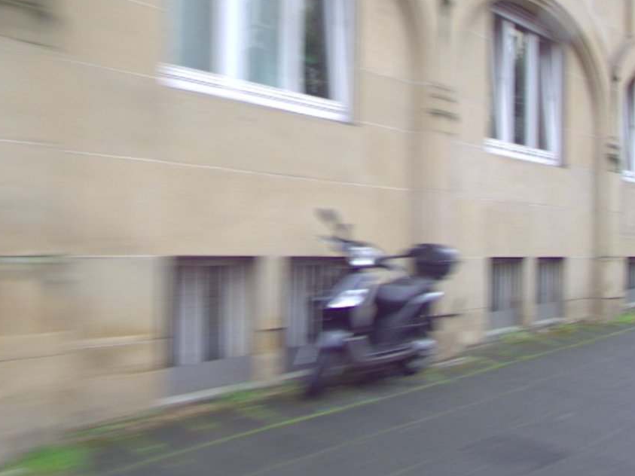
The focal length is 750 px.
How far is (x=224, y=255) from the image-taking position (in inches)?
216

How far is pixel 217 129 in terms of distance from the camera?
209 inches

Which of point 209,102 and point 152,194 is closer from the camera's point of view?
point 152,194

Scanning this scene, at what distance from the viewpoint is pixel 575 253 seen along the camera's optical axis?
1003 centimetres

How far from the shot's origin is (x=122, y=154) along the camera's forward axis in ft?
15.4

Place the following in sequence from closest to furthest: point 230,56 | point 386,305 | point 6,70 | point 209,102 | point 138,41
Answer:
1. point 6,70
2. point 138,41
3. point 209,102
4. point 230,56
5. point 386,305

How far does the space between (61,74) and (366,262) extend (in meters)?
2.71

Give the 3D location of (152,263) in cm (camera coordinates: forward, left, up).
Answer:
(491, 110, -16)

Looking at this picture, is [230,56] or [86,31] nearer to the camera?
[86,31]

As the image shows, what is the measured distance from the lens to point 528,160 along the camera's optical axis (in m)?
9.03

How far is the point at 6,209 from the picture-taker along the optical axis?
393 centimetres

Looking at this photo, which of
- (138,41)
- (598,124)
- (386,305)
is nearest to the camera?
(138,41)

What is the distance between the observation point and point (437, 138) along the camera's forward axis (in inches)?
285

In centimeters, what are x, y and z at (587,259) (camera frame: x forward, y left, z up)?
(1034, -360, -28)

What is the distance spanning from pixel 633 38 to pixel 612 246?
10.0 ft

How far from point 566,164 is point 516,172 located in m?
1.39

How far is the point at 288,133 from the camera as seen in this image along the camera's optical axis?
19.4 feet

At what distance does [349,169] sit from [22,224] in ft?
10.3

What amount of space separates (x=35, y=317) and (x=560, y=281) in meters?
7.54

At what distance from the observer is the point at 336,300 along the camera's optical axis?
5766 mm

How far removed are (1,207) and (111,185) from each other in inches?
33.2

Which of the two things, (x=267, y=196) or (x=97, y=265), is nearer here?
(x=97, y=265)

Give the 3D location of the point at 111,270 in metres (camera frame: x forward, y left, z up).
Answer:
(4.64, 1.31, -0.19)
